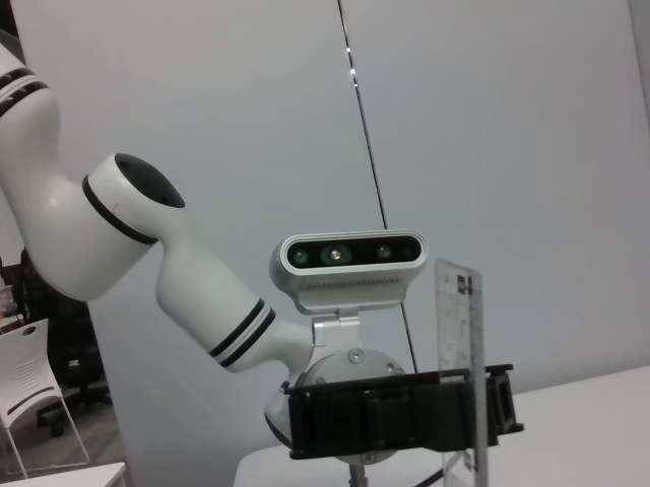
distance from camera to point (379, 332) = 83.4 cm.
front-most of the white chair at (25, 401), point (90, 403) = The white chair at (25, 401).
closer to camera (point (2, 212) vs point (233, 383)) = Point (233, 383).
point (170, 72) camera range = 78.8 cm.
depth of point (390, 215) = 81.8 cm.
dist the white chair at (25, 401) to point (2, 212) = 162.9 cm.
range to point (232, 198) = 80.3 cm.
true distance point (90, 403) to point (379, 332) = 401.1 cm.
